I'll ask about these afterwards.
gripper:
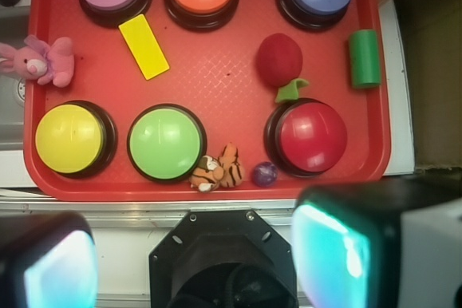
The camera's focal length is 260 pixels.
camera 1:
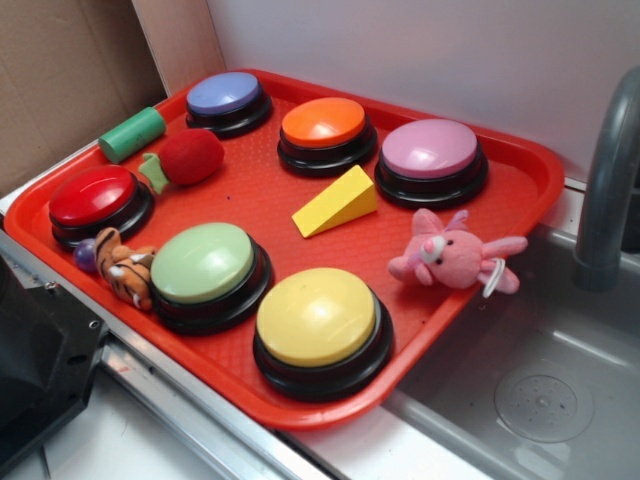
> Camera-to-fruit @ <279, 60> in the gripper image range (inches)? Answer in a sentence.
The camera is 10.3 in from the fruit @ <279, 60> in the gripper image.
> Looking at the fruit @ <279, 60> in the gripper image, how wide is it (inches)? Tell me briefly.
roughly 1.9 in
